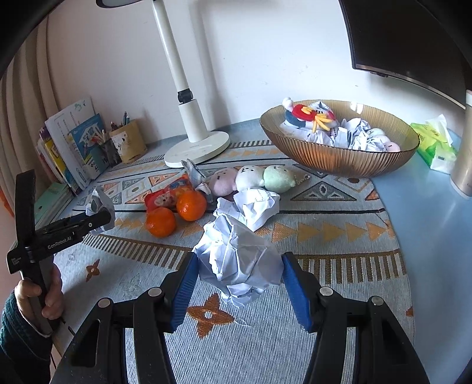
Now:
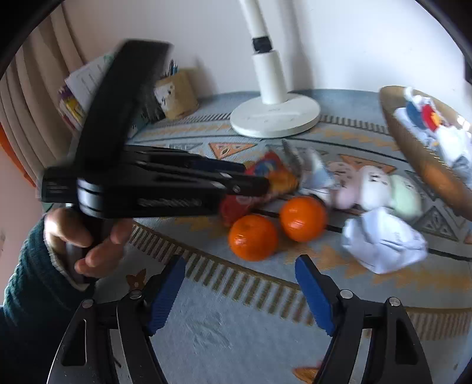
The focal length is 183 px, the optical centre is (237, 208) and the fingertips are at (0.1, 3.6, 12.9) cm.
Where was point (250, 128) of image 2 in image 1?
[175, 161]
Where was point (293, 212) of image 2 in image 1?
[182, 202]
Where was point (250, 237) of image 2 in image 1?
[155, 222]
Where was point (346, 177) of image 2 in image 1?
[222, 174]
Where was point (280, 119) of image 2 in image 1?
[196, 151]
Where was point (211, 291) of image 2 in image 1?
[136, 262]
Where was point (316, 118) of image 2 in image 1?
[224, 145]
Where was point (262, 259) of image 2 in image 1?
[168, 236]
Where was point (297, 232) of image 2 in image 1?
[186, 214]
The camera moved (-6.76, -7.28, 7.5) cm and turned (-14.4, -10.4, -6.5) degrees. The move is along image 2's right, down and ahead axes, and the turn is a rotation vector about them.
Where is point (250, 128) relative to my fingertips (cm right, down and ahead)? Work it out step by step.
Same point in image 1: (175, 161)
Lens distortion: too large to triangulate
Estimated depth ~ 25.4 cm
Right of the camera ~ 1.8 cm
Down from the camera ~ -12.0 cm
Offset = (right, down, depth) - fingertips = (1.8, -12.0, 25.4) - (0.1, 3.6, 12.9) = (1.7, -15.6, 12.5) cm
Between the fingers? no
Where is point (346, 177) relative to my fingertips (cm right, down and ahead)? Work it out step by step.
Same point in image 1: (222, 174)
Lens distortion: too large to triangulate
Estimated depth ~ 14.2 cm
Right of the camera ~ 9.8 cm
Down from the camera ~ -2.8 cm
Offset = (right, down, depth) - fingertips = (9.8, -2.8, 14.2) - (0.1, 3.6, 12.9) = (9.7, -6.4, 1.3) cm
Between the fingers? no
